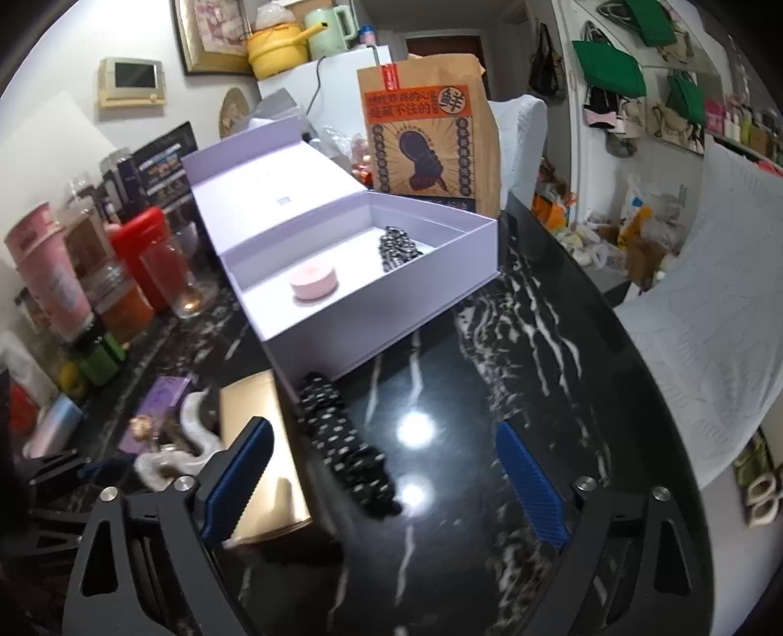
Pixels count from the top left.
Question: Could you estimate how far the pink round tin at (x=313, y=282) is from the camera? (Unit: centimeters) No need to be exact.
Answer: Maybe 29cm.

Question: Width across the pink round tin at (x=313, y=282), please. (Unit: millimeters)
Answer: Approximately 48mm.

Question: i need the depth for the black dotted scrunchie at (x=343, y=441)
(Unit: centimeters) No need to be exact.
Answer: About 15cm from the camera.

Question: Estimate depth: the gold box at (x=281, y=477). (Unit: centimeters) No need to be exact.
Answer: The camera is 12cm from the gold box at (x=281, y=477).

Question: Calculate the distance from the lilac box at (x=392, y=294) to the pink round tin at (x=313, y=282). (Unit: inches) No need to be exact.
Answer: 4in or so.

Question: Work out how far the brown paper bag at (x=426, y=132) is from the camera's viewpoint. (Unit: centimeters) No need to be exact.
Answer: Estimated at 30cm.

